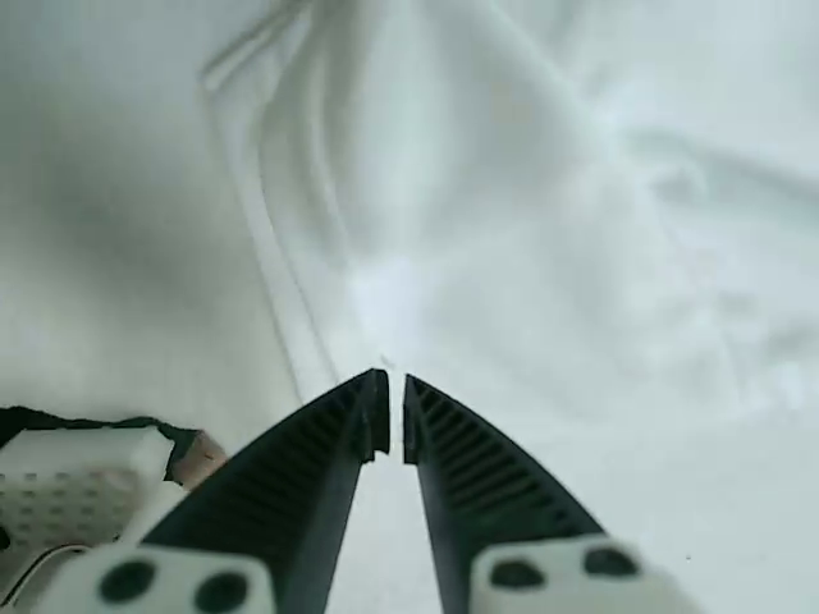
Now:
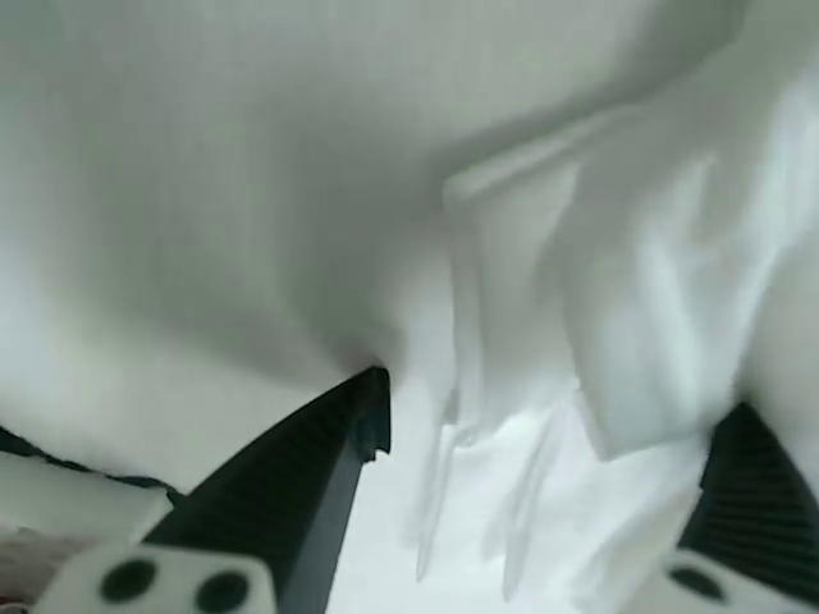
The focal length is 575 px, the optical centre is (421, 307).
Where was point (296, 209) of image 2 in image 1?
[159, 174]
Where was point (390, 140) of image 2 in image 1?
[195, 105]
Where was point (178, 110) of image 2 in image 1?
[67, 132]
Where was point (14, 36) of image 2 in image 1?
out of view
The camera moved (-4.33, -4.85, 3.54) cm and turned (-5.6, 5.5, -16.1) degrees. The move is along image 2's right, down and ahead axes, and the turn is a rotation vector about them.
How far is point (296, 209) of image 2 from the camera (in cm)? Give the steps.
Match in image 1: (159, 174)
Lens distortion: small
Corrected for the turn = (159, 174) rotated by (5.6, -5.5, 16.1) degrees = (140, 24)
Disparity in y = 24 - 209 = -185 px
Pixels from centre = 24 - 307 = -283 px
Depth = (focal length · move down - pixels from centre · move ahead) / disparity = (575 · (-4.85) - (-283) · 3.54) / (-185) = (-2788.75 - (-1001.82)) / (-185) = -1786.93 / (-185) = 9.7 cm
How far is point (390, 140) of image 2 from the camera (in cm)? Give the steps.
Match in image 1: (195, 105)
Lens distortion: small
Corrected for the turn = (195, 105) rotated by (5.6, -5.5, 16.1) degrees = (197, -38)
Disparity in x = 197 - 390 = -193 px
Pixels from centre = 197 - 421 = -224 px
Depth = (focal length · move right - pixels from centre · move ahead) / disparity = (575 · (-4.33) - (-224) · 3.54) / (-193) = (-2489.75 - (-792.96)) / (-193) = -1696.79 / (-193) = 8.8 cm
